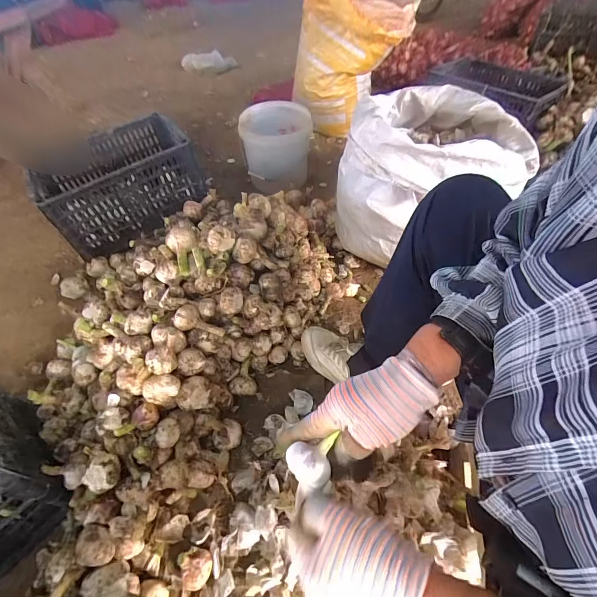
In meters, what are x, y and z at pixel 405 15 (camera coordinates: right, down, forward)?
(0.371, -0.983, 1.147)

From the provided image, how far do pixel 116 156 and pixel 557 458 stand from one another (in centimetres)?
149.5

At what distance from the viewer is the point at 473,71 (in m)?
1.393

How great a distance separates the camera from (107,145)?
1213mm

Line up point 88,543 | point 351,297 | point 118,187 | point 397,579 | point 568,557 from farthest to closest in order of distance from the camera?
point 118,187, point 351,297, point 88,543, point 397,579, point 568,557

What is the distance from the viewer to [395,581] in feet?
0.797

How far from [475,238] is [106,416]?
2.143 feet

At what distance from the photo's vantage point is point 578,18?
164.1 cm

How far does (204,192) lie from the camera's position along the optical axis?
3.865ft

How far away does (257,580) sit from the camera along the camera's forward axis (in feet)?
1.687

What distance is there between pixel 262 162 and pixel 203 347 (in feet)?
2.986

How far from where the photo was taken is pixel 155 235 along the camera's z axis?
1.090 meters

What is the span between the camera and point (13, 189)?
1.471m

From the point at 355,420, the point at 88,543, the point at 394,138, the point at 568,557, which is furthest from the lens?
the point at 394,138

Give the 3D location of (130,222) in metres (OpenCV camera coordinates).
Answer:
(-0.556, -0.251, 1.089)

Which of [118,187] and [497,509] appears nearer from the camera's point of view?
[497,509]

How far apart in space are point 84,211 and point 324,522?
106.2 cm

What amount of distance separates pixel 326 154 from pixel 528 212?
4.231 feet

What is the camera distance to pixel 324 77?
4.899 ft

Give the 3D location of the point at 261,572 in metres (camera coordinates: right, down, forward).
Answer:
(-0.057, 0.428, 0.516)

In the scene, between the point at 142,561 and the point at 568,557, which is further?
the point at 142,561

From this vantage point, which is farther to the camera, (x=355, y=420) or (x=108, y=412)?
(x=108, y=412)

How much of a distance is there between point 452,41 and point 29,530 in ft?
7.509
